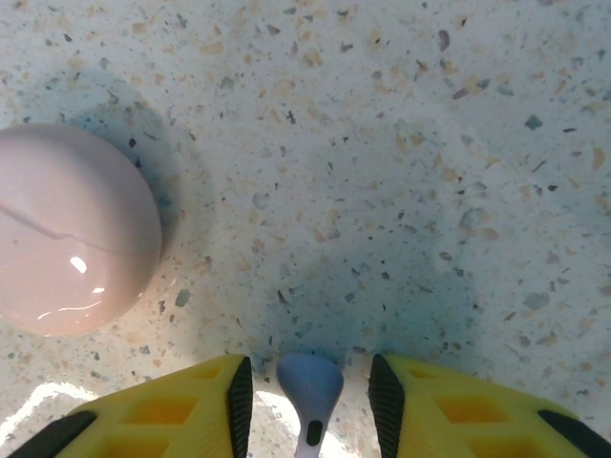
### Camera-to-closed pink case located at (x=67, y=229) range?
7.8 cm.

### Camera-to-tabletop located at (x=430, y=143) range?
8.2 cm.

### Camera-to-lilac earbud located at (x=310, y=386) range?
8.5 cm.

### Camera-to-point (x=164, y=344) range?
10.1 cm.

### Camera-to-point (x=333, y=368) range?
8.9 cm.

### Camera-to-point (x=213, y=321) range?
9.8 cm.

